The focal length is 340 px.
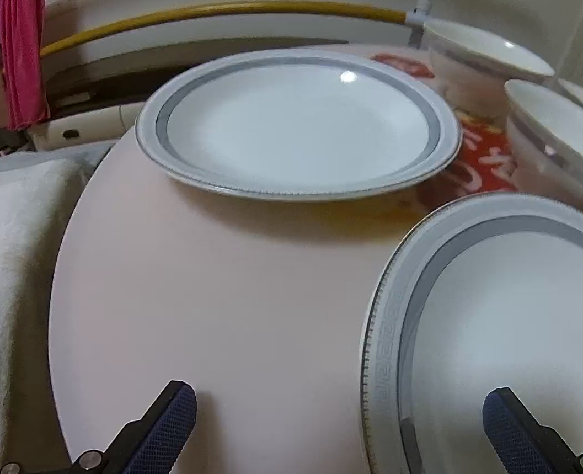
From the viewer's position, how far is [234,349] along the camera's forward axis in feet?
0.511

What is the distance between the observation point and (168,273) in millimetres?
185

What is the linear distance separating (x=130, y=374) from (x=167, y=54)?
159.3 cm

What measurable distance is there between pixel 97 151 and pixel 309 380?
77.4cm

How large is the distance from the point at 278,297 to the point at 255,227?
50mm

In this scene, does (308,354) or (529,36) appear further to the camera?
(529,36)

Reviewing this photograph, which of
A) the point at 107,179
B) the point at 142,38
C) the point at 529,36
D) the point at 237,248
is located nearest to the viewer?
the point at 237,248

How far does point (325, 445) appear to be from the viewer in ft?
0.411

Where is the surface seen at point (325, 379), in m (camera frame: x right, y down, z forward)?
(0.014, 0.064, 0.146)

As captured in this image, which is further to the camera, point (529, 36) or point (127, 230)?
point (529, 36)

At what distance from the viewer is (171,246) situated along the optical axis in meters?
0.198

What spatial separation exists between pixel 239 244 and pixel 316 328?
6.8 cm

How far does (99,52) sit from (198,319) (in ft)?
6.681

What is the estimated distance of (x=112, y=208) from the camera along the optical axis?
220mm

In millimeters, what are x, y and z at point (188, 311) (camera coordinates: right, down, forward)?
(-53, 36, 169)

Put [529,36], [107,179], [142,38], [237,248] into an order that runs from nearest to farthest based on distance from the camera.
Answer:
[237,248]
[107,179]
[529,36]
[142,38]

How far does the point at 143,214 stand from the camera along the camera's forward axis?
0.215 m

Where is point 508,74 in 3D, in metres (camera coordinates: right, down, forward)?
(0.213, -0.181, 0.278)

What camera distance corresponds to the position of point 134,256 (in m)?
0.192

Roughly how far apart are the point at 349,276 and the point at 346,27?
1.581m

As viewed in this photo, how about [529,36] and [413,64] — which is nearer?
[413,64]

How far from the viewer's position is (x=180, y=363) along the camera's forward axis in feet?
0.488

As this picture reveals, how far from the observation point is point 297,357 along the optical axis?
0.153 meters
